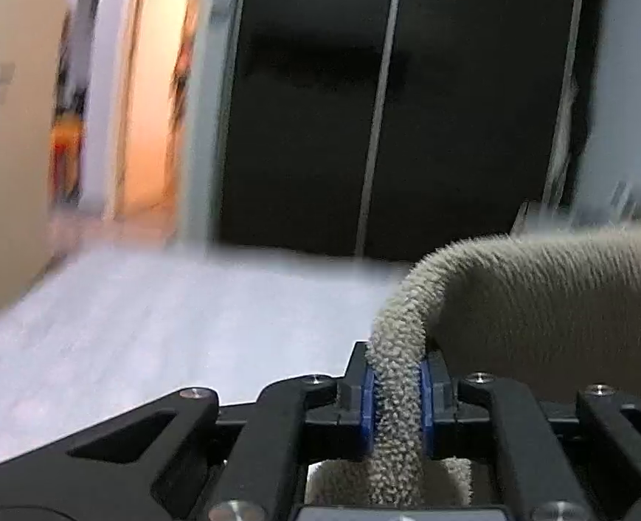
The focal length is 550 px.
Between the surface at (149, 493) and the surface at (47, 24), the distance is 9.3 feet.
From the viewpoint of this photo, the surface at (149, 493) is 0.2 feet away.
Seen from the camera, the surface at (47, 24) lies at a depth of 7.5 feet.
